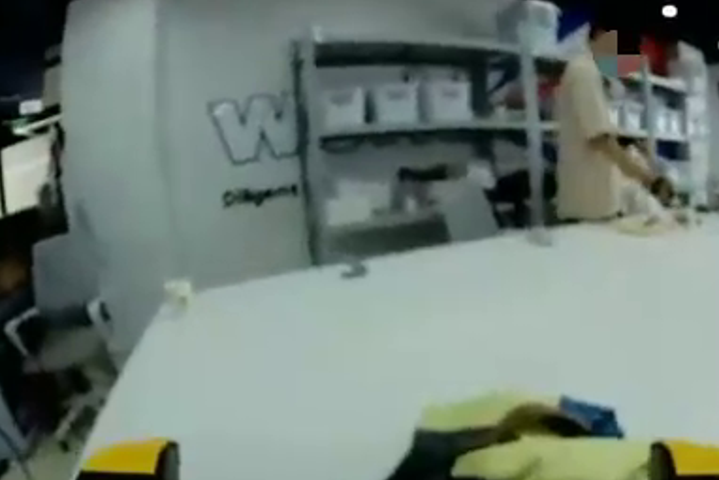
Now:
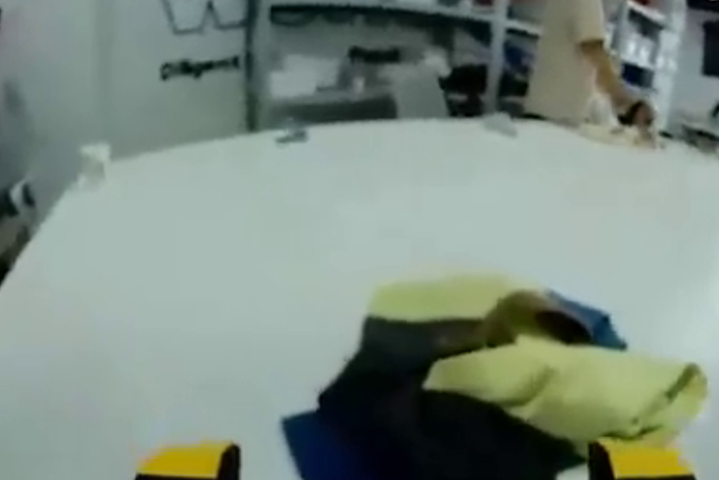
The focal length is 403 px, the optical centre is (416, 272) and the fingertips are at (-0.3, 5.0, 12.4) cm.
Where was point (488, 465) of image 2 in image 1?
out of view
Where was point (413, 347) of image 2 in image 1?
[444, 448]
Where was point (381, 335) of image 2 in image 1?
[423, 442]
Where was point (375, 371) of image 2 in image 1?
[419, 467]
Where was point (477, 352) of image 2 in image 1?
[487, 448]
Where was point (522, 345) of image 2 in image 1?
[523, 441]
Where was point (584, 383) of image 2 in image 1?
[567, 464]
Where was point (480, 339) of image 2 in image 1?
[492, 439]
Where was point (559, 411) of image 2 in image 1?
out of view
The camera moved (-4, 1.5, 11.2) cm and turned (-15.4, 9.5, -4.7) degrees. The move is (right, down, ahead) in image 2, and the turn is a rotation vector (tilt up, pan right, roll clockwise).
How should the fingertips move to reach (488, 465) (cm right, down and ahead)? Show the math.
In image 1: out of view, so can't triangulate
Depth by eye ≈ 19.5 cm
Right of the camera ≈ 3.9 cm
Down from the camera ≈ 10.3 cm
Offset = (right, down, depth) - fingertips = (3.9, 10.3, 19.5) - (-0.3, 5.0, 12.4) = (4.2, 5.3, 7.1) cm
Between the fingers? no
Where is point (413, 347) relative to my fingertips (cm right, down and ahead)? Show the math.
In image 1: (444, 448)
Lens distortion: small
Corrected for the turn = (444, 448) rotated by (15.4, -9.5, 4.7) degrees = (368, 329)
Disparity in x = 368 - 413 = -45 px
Pixels from centre = 368 - 416 = -48 px
Depth = (focal length * move right - pixels from centre * move ahead) / disparity = (403 * (-4) - (-48) * 11.2) / (-45) = (-1612 - (-537.6)) / (-45) = -1074.4 / (-45) = 23.9 cm
Right of the camera = (x - centre x) * depth / focal length = (413 - 416) * 23.9 / 403 = -0.2 cm
Down from the camera = (y - centre y) * depth / focal length = (347 - 272) * 23.9 / 403 = 4.4 cm
Offset = (right, down, depth) - fingertips = (-0.2, 4.4, 23.9) - (-0.3, 5.0, 12.4) = (0.1, -0.6, 11.5) cm
Between the fingers? no
